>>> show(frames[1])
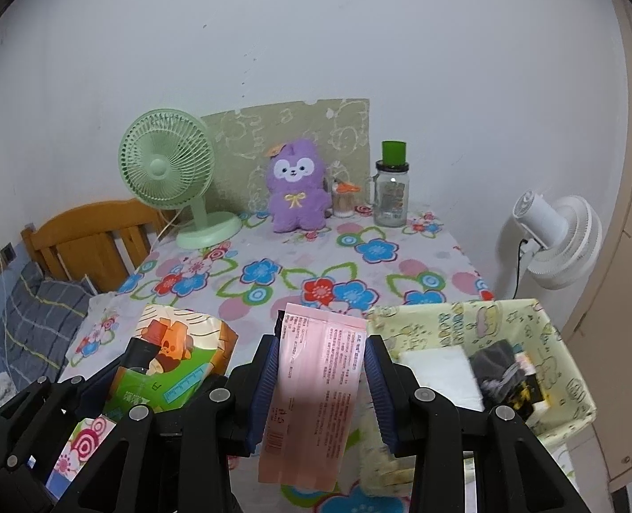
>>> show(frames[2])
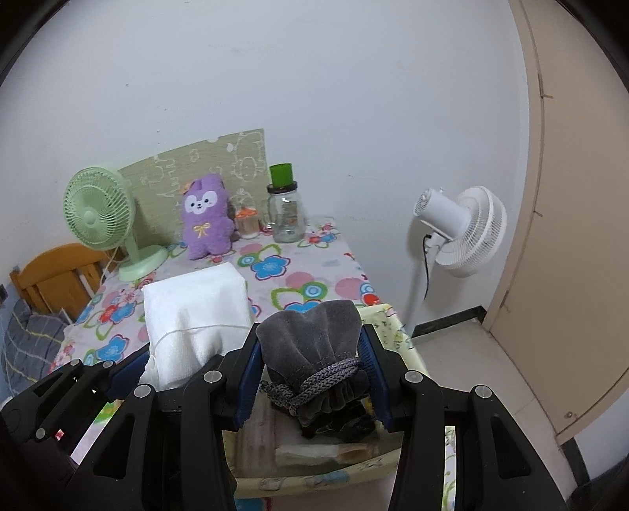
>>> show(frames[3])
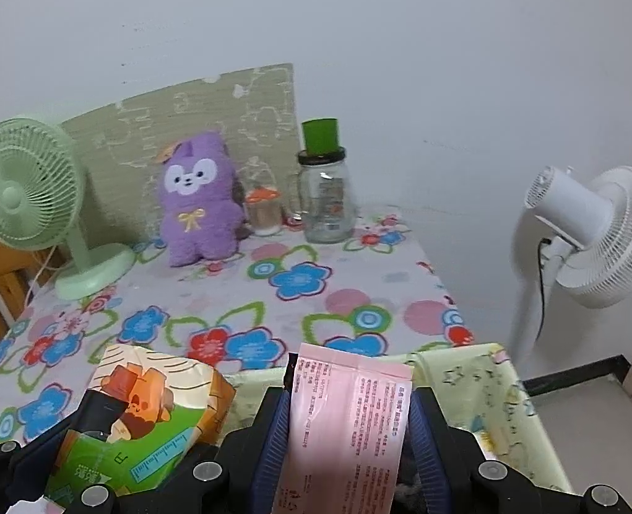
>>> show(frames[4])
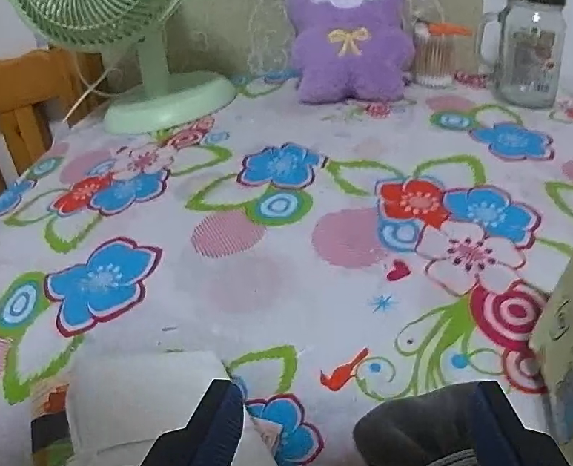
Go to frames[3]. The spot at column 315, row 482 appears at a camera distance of 4 in.
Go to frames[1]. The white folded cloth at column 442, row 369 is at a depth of 8 in.
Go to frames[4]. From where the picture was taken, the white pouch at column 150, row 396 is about 6 in away.
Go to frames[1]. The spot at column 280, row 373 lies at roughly 4 in from the camera.
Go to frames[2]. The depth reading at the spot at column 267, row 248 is 23 in.
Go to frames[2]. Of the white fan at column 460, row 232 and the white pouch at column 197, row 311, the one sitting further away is the white fan.
